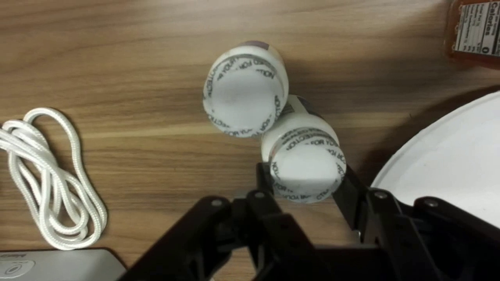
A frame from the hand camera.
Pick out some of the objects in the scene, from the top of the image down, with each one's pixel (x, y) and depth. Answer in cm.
brown sauce bottle: [472, 38]; 16.5 cm
white plate: [455, 160]; 22.6 cm
white rope: [66, 209]; 25.8 cm
gray plastic device: [91, 264]; 27.1 cm

